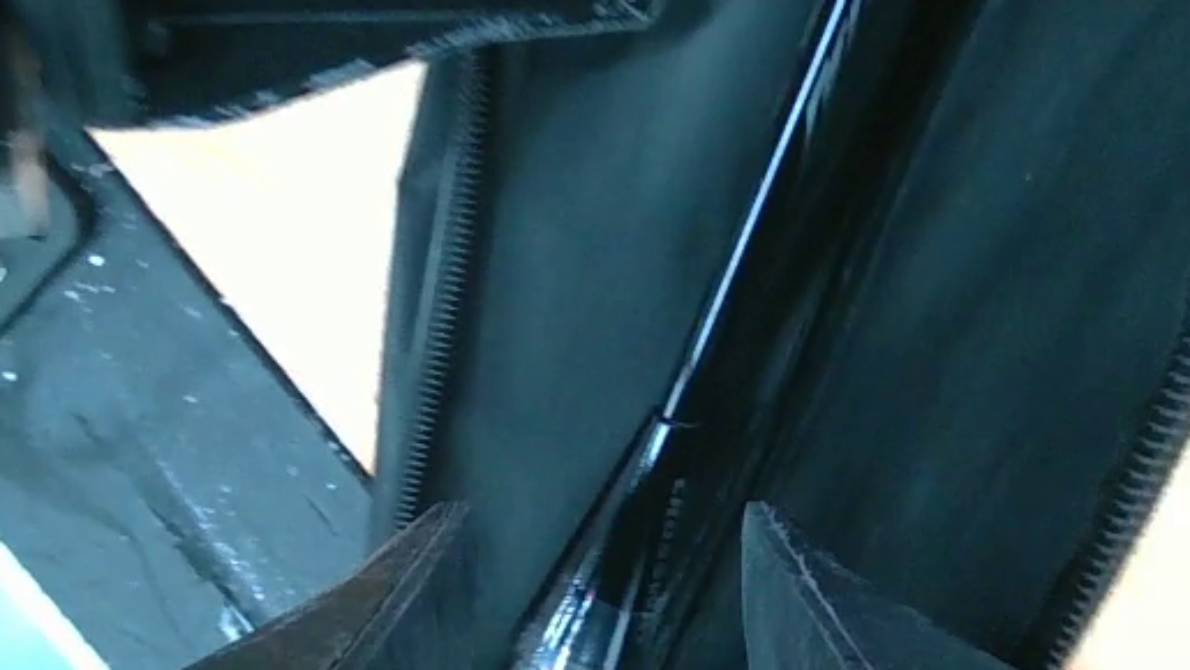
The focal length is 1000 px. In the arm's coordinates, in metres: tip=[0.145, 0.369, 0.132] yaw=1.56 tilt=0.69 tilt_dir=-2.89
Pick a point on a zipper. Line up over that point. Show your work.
Zipper: pixel (458, 197)
Going straight down, the gripper lands at: (685, 385)
Gap right in the picture ~ -0.026 m
Gap up in the picture ~ 0.049 m
Picture right, in the arm's axes = (cos(yaw), sin(yaw)) = (cos(1.56), sin(1.56)) = (0.011, 1.000)
Picture up, in the arm's axes = (-sin(yaw), cos(yaw)) = (-1.000, 0.011)
Move = gap right * picture right + gap up * picture up = -0.026 * (0.011, 1.000) + 0.049 * (-1.000, 0.011) = (-0.049, -0.025) m
Goal = tip + move = (0.145, 0.369) + (-0.049, -0.025) = (0.096, 0.344) m
Distance to move = sqrt((-0.049)**2 + (-0.025)**2) = 0.055 m
Lined up before moving (within 0.02 m)? 0.055 >= 0.02, so no
